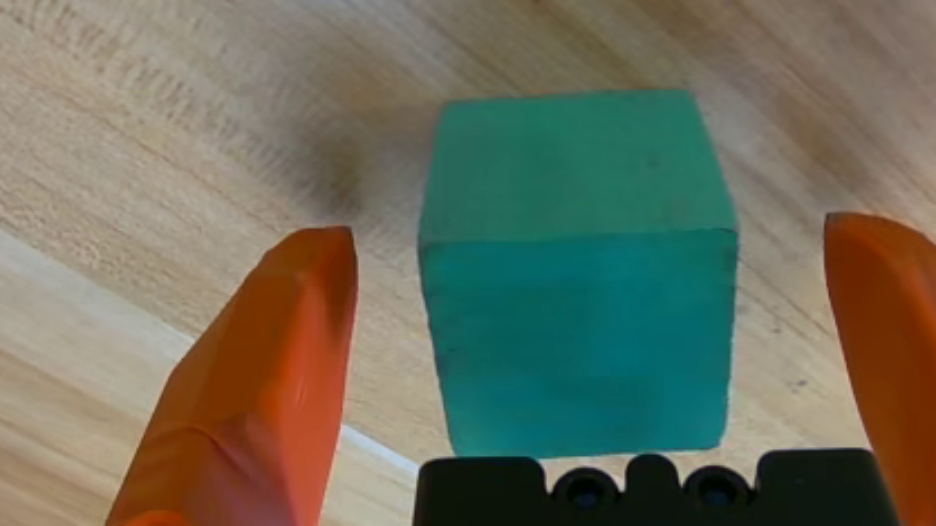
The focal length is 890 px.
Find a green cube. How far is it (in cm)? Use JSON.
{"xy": [576, 224], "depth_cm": 11.2}
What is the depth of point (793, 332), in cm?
17.0
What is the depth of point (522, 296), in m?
0.11
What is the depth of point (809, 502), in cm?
7.1
